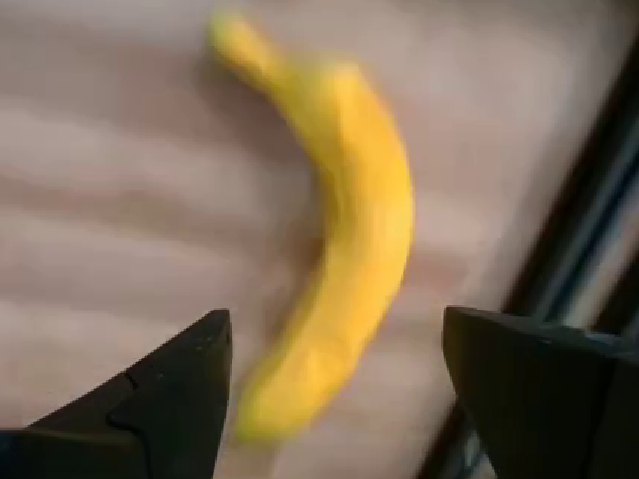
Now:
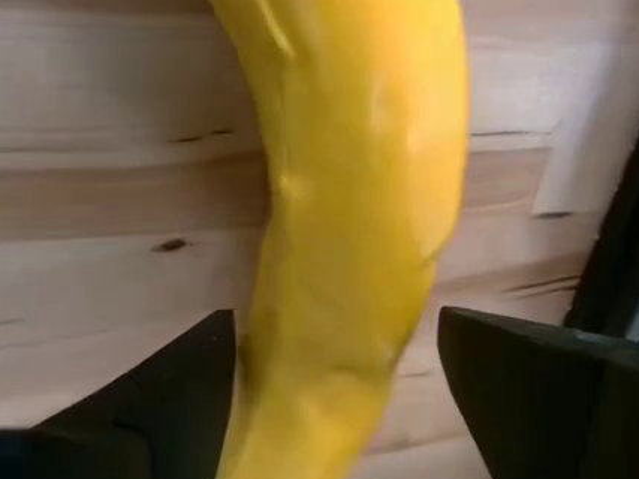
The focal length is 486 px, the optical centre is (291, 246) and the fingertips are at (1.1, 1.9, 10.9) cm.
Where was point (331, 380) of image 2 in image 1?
[329, 344]
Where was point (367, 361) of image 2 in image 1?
[348, 342]
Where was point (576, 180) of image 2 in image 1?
[489, 279]
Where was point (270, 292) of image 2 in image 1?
[309, 299]
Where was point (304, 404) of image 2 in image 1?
[311, 358]
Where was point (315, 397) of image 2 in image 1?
[318, 354]
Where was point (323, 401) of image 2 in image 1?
[322, 358]
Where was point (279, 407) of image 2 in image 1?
[301, 358]
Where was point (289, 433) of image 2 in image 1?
[302, 372]
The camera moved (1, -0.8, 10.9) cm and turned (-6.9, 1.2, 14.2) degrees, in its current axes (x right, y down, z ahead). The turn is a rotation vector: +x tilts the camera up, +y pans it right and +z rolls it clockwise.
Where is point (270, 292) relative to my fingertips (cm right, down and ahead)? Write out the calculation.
In image 1: (309, 299)
Lens distortion: too large to triangulate
Estimated depth ≈ 9.1 cm
Right of the camera = (x − centre x) × depth / focal length = (270 − 291) × 9.1 / 486 = -0.4 cm
Down from the camera = (y − centre y) × depth / focal length = (292 − 246) × 9.1 / 486 = 0.9 cm
Offset = (right, down, depth) − fingertips = (-0.4, 0.9, 9.1) − (1.1, 1.9, 10.9) = (-1.5, -1.0, -1.8) cm
If I closed now, would that point be between the fingertips? maybe
